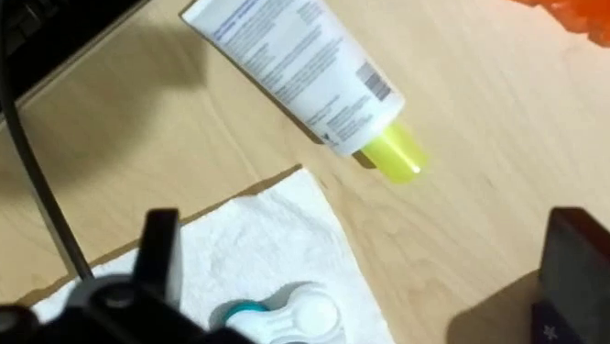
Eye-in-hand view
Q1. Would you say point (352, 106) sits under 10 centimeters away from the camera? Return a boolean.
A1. false

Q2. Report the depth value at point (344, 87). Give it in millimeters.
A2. 298 millimeters

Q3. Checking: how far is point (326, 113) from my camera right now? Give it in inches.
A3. 11.9 inches

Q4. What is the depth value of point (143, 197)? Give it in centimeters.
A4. 33.6 centimeters

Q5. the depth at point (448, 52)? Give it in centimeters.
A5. 32.0 centimeters

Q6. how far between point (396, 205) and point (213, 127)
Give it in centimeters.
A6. 10.2 centimeters

